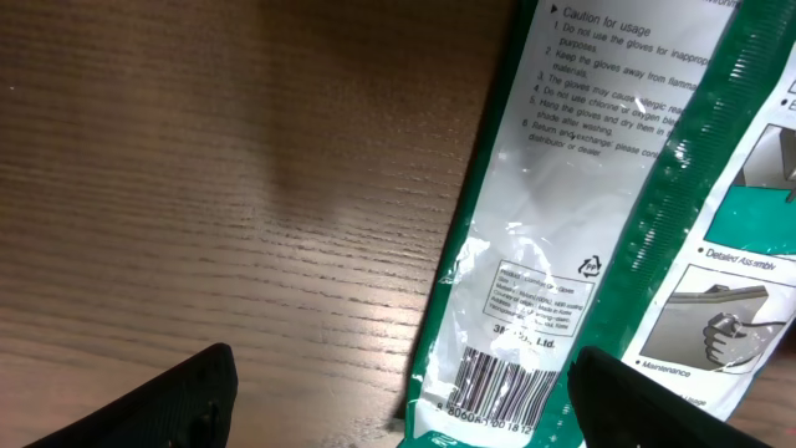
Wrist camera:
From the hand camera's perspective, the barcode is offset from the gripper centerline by 51 millimetres down.
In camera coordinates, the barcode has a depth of 152 millimetres.
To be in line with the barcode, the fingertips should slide 39 millimetres right.
